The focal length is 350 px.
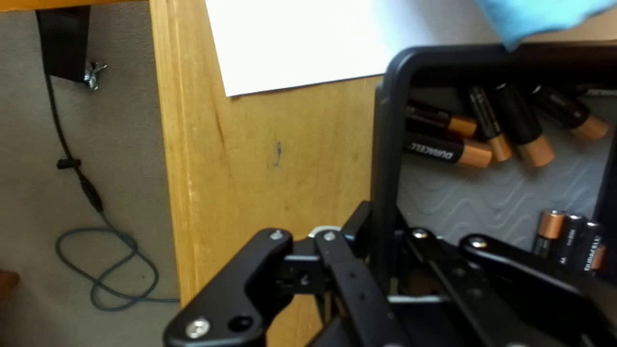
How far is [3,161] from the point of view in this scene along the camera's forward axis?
96.1cm

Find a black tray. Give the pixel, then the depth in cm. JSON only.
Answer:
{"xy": [391, 144], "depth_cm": 13.5}

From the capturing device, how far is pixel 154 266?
3.674ft

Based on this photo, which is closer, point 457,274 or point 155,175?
point 457,274

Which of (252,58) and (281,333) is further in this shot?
(252,58)

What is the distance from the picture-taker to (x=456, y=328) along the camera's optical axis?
8.5cm

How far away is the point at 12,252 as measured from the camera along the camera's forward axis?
41.97 inches

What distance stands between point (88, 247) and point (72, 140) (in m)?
0.341

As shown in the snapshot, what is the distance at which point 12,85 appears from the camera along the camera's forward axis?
2.918ft

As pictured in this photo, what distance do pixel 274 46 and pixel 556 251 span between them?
19.4 cm

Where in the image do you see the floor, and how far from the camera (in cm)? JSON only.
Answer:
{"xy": [121, 144], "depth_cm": 96.8}

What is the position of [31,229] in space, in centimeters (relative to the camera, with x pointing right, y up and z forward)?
(-82.2, -15.9, 104.2)

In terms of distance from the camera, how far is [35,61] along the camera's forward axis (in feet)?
2.857

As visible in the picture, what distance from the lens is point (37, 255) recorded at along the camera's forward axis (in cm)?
107.6

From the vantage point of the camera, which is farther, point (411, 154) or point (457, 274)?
point (411, 154)

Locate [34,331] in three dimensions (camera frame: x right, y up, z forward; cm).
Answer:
(-92.0, -52.0, 117.9)

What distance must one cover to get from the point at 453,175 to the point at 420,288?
0.102 m

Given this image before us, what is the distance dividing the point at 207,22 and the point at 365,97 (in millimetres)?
87

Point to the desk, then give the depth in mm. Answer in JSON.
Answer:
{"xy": [289, 193], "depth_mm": 206}

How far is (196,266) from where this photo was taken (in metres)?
0.219

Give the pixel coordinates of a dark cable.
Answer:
[90, 193]
